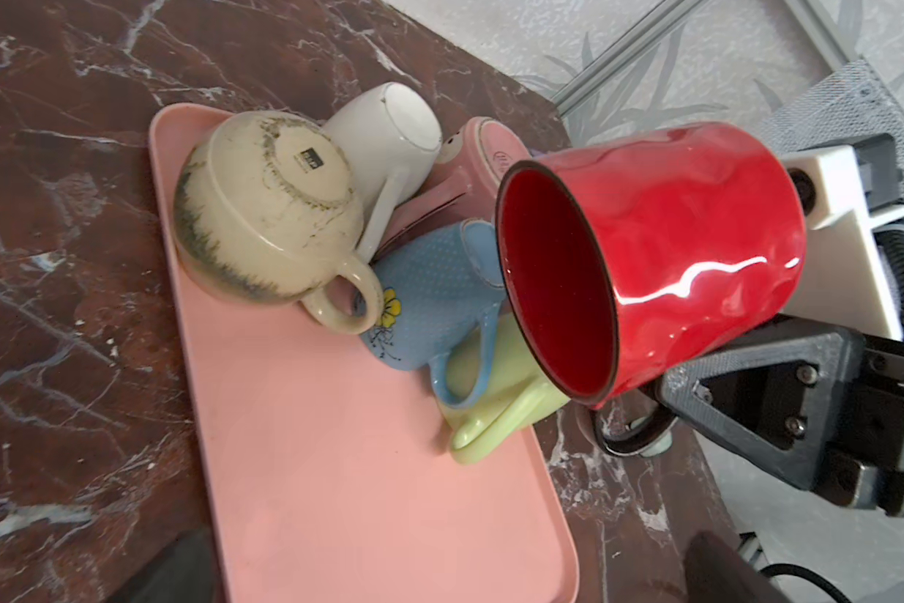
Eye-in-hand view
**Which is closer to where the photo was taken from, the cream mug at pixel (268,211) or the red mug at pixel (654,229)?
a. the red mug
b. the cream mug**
a.

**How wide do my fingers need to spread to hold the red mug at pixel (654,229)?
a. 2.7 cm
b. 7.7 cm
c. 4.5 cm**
b.

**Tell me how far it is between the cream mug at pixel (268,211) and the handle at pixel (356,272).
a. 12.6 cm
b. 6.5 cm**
b.

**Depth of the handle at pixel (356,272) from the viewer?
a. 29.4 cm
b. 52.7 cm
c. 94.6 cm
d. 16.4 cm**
a.

